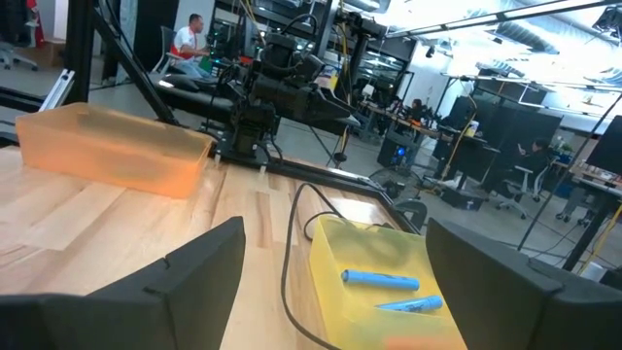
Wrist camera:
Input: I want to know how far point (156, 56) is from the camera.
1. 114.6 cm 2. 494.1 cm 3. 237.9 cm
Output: 2
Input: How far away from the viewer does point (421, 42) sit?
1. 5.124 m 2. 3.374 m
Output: 1
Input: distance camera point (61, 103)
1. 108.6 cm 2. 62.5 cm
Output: 2
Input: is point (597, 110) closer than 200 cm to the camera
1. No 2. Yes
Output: 1
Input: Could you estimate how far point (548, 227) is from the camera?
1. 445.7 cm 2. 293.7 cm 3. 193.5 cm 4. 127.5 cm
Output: 1
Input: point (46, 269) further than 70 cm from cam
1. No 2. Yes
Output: 1
